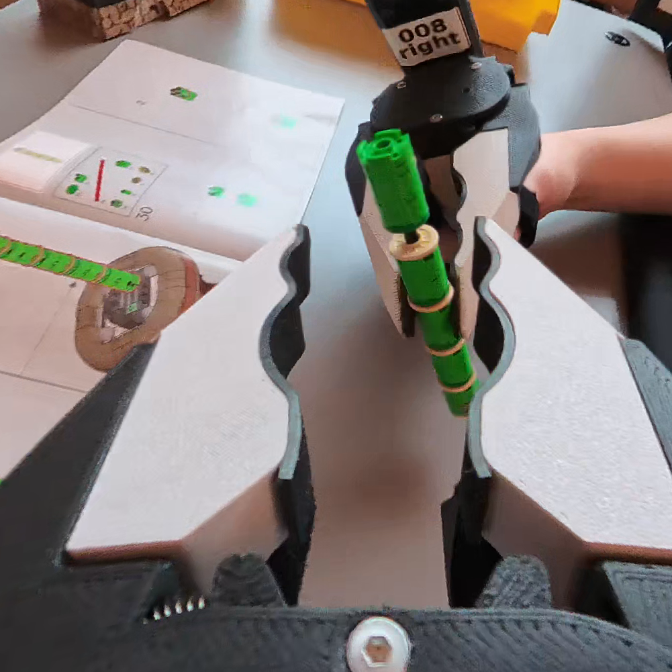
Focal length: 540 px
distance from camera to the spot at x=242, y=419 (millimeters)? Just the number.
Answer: 83
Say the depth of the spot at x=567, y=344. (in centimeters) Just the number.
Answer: 8.9
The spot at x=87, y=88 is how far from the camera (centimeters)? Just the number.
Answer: 37.7
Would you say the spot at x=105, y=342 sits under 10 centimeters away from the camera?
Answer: No.
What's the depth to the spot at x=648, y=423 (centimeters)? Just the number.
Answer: 7.5
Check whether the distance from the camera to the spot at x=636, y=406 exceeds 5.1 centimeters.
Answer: Yes.
